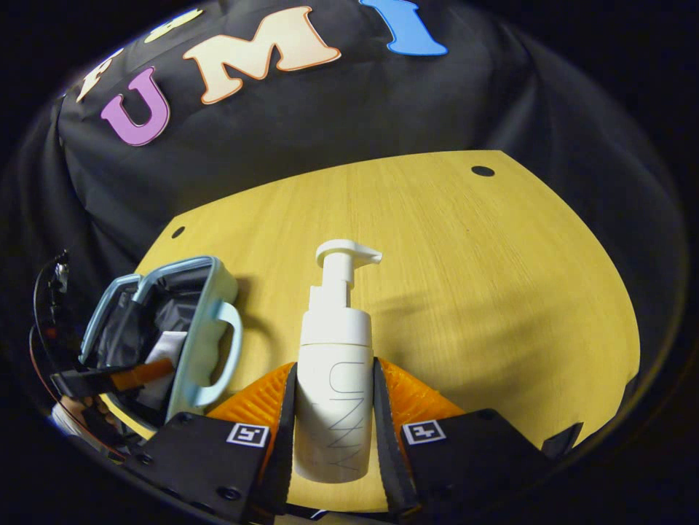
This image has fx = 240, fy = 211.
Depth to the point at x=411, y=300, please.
~0.268 m
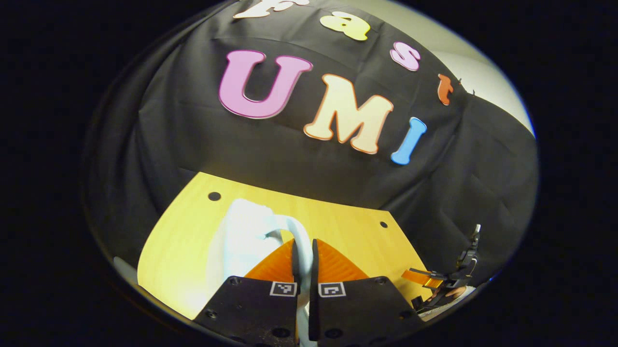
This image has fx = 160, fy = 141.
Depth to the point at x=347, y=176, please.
~0.729 m
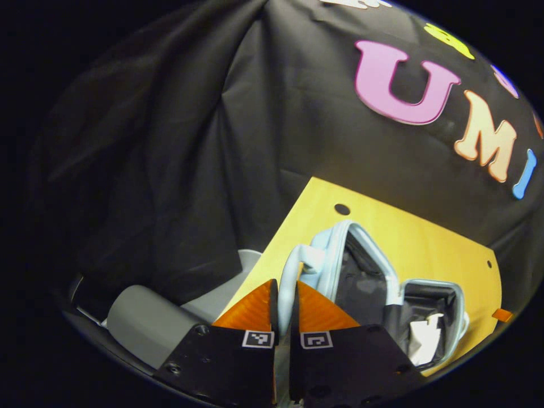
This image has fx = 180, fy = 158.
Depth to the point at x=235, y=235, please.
~0.978 m
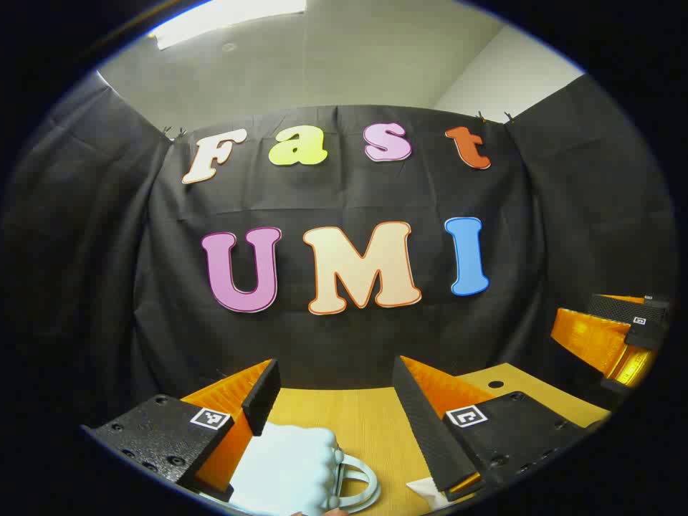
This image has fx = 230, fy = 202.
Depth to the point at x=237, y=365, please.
~0.620 m
